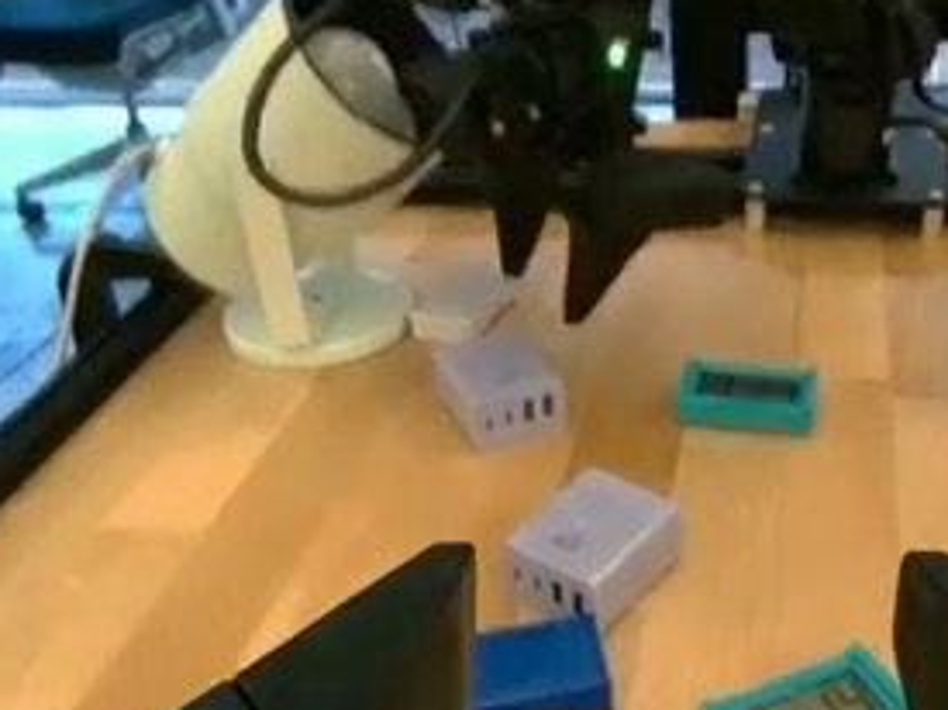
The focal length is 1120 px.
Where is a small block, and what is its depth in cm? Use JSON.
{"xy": [467, 301], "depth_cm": 61.2}
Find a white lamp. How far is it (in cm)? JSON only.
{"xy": [267, 249], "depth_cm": 53.6}
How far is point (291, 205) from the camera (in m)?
0.518
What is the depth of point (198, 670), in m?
0.399
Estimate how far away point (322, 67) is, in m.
0.485
